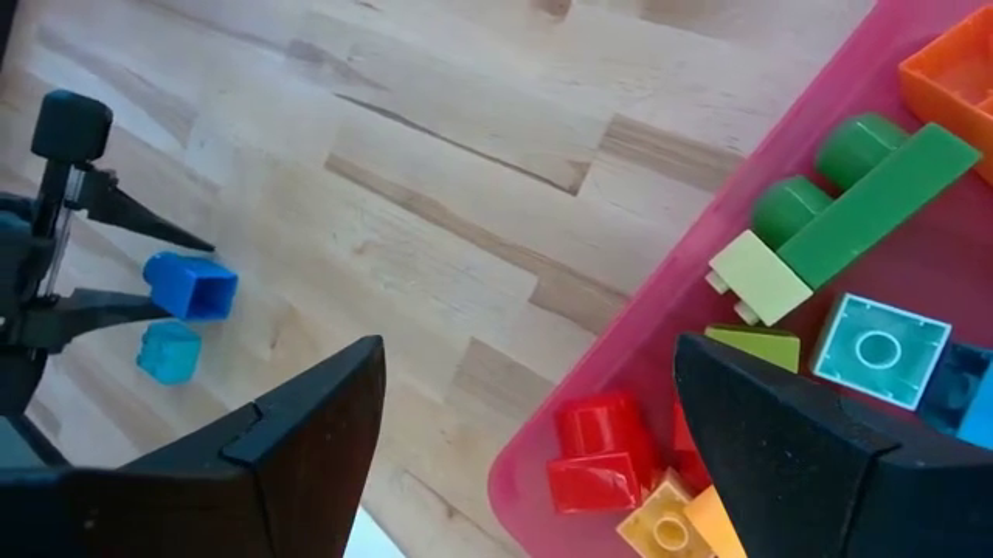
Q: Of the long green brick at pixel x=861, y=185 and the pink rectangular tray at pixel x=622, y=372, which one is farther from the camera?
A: the pink rectangular tray
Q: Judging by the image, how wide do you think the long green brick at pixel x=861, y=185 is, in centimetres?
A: about 1.9 centimetres
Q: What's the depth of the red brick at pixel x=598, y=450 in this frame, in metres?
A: about 0.186 metres
